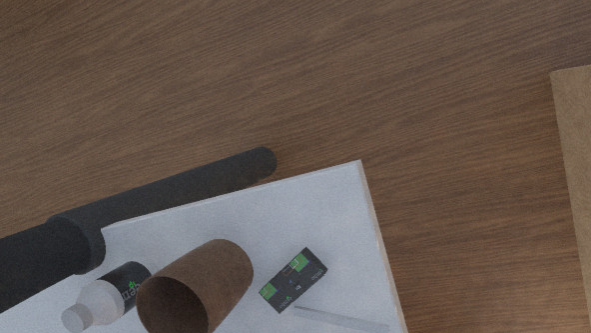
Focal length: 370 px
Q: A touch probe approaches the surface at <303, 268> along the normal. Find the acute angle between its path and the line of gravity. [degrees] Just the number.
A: 0
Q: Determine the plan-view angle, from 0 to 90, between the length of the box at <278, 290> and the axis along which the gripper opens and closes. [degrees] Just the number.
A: 48
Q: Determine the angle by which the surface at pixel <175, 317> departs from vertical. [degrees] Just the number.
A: 1
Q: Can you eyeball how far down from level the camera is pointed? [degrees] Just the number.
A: 67
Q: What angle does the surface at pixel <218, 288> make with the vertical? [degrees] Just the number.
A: 1
